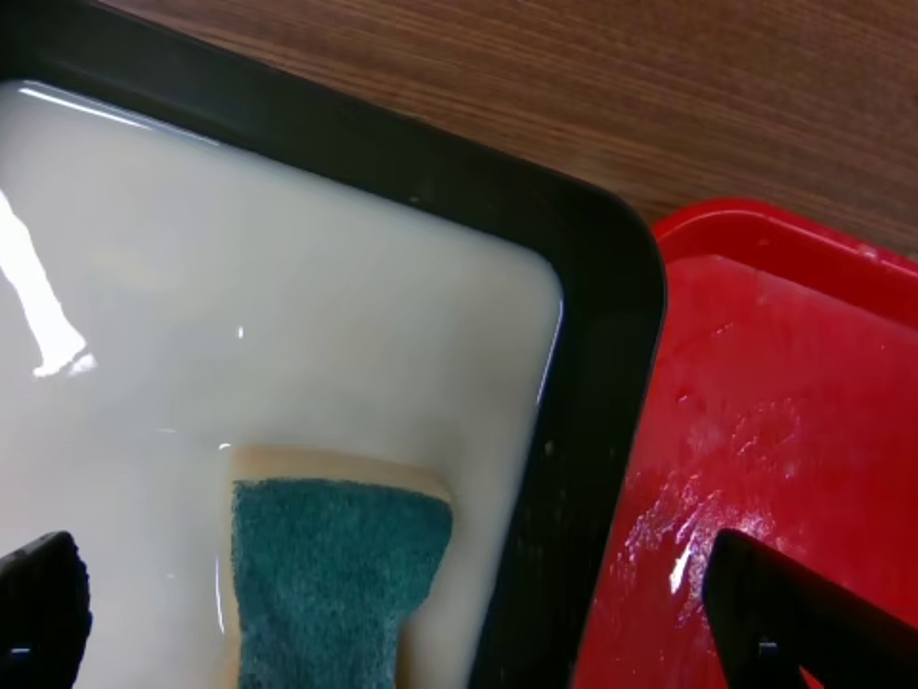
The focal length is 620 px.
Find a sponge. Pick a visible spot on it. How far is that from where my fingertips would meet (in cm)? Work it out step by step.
Where the fingertips would meet: at (390, 566), depth ≈ 9.5 cm
Sponge: at (339, 515), depth ≈ 14.3 cm
Forward = object depth - fingertip depth = 14.3 - 9.5 = 4.8 cm
Right of the fingertips ≈ -1.2 cm
Down from the fingertips ≈ 0.5 cm
Total distance = sqrt(forward^2 + right^2 + down^2) = sqrt(4.8^2 + (-1.2)^2 + 0.5^2) = 5.0 cm
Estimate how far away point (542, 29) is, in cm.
19.2
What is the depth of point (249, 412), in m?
0.168
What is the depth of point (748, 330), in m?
0.201
